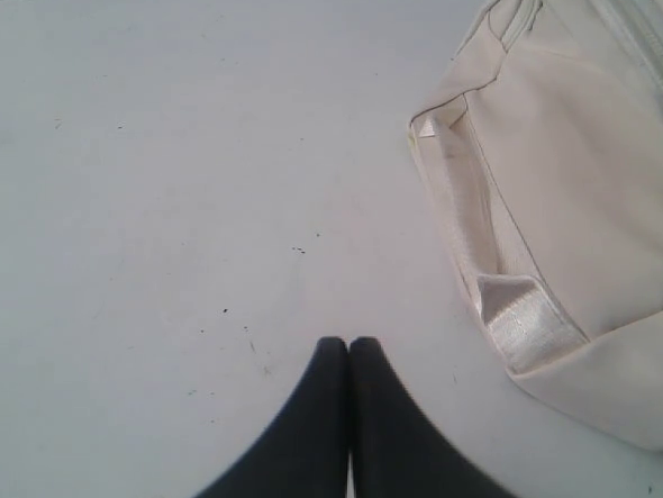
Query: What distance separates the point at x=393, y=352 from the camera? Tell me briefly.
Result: Depth: 27.9cm.
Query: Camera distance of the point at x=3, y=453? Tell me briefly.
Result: 25.7cm, roughly.
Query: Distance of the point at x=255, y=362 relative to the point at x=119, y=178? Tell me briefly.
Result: ~19.9cm
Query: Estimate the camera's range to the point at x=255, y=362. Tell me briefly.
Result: 28.1cm.
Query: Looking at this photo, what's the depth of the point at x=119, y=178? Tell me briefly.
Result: Roughly 40.2cm from the viewpoint.
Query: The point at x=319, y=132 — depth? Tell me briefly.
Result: It's roughly 42.4cm from the lens.
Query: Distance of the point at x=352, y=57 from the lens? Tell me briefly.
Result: Looks like 50.4cm.
